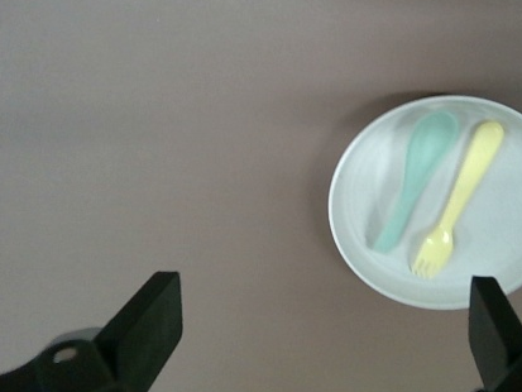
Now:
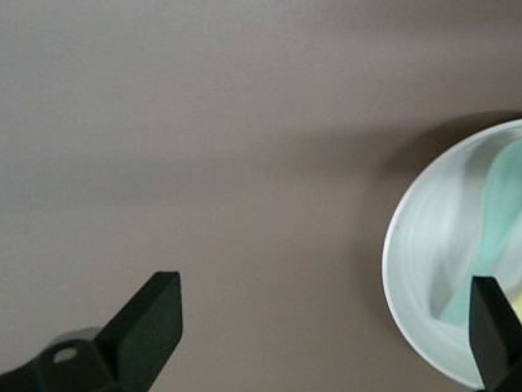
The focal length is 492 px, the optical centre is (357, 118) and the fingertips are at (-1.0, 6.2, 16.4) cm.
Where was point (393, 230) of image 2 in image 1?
[337, 178]
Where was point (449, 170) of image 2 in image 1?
[381, 132]
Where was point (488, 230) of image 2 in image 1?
[409, 180]
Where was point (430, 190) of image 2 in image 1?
[366, 148]
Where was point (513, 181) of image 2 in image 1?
[428, 144]
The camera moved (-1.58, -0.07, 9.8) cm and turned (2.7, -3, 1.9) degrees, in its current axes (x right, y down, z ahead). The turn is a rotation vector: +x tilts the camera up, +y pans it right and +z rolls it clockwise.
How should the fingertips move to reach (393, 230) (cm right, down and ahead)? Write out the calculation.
Match in image 1: (337, 178)
Lens distortion: small
Corrected for the turn = (337, 178) rotated by (-2.7, 3, -1.9) degrees = (365, 202)
Parallax in x = 365 - 393 = -28 px
Pixels from centre = 365 - 357 = 8 px
Depth = (focal length * move right - pixels from centre * move ahead) / parallax = (492 * (-1.58) - 8 * 9.8) / (-28) = (-777.36 - 78.4) / (-28) = -855.76 / (-28) = 30.6 cm
Right of the camera = (x - centre x) * depth / focal length = (393 - 357) * 30.6 / 492 = 2.2 cm
Down from the camera = (y - centre y) * depth / focal length = (230 - 118) * 30.6 / 492 = 7.0 cm
Offset = (right, down, depth) - fingertips = (2.2, 7.0, 30.6) - (-1.0, 6.2, 16.4) = (3.2, 0.8, 14.2) cm
Between the fingers? no
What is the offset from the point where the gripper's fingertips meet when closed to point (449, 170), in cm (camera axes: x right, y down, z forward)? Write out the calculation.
Match in image 1: (381, 132)
Lens distortion: small
Corrected for the turn = (381, 132) rotated by (-2.7, 3, -1.9) degrees = (408, 154)
Parallax in x = 408 - 449 = -41 px
Pixels from centre = 408 - 357 = 51 px
Depth = (focal length * move right - pixels from centre * move ahead) / parallax = (492 * (-1.58) - 51 * 9.8) / (-41) = (-777.36 - 499.8) / (-41) = -1277.16 / (-41) = 31.2 cm
Right of the camera = (x - centre x) * depth / focal length = (449 - 357) * 31.2 / 492 = 5.8 cm
Down from the camera = (y - centre y) * depth / focal length = (170 - 118) * 31.2 / 492 = 3.3 cm
Offset = (right, down, depth) - fingertips = (5.8, 3.3, 31.2) - (-1.0, 6.2, 16.4) = (6.8, -2.9, 14.8) cm
Between the fingers? no
